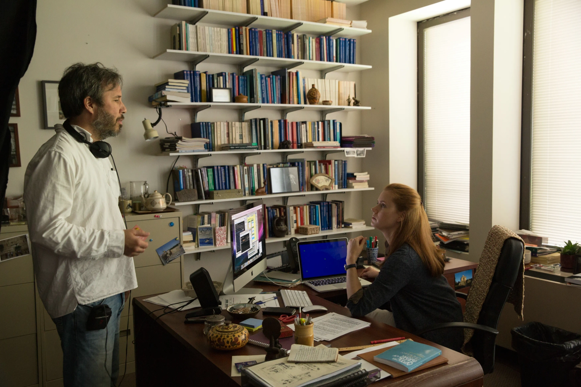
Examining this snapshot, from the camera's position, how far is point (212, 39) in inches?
143

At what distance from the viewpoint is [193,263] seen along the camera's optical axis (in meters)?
3.79

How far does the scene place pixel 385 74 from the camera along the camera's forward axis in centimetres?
445

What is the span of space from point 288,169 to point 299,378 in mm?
2907

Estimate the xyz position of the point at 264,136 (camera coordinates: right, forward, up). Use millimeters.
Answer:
(-234, 3961, 501)

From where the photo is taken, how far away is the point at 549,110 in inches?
141

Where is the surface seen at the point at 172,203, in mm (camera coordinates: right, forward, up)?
(-931, 3545, -82)

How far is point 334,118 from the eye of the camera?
15.1 feet

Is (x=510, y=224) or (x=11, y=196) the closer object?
(x=11, y=196)

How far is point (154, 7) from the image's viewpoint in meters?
3.57

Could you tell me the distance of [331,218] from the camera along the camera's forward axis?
439 cm

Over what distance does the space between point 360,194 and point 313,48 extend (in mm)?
1597

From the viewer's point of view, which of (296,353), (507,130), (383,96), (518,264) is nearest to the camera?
(296,353)

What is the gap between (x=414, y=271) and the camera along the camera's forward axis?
2.09 metres

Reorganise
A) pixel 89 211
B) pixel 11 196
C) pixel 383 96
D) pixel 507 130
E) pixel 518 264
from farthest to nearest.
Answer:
1. pixel 383 96
2. pixel 507 130
3. pixel 11 196
4. pixel 518 264
5. pixel 89 211

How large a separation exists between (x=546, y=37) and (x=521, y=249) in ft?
7.34

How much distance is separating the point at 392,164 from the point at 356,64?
1036 millimetres

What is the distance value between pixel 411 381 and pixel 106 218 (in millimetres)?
1291

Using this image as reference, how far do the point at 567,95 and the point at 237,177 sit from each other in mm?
2678

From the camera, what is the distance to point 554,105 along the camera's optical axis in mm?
3533

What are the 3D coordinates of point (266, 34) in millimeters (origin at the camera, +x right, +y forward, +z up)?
(-207, 3916, 1390)

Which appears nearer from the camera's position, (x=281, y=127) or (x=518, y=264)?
(x=518, y=264)
